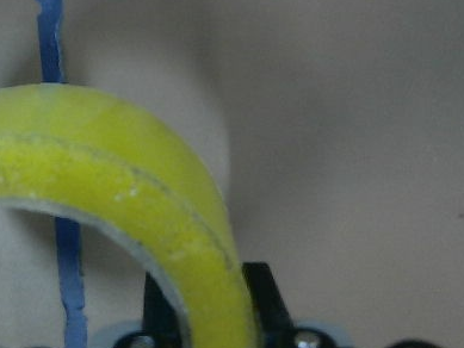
in-plane offset from the tool axis to the tape at [78, 154] (inches): 1.2 to the left; 2.0 up
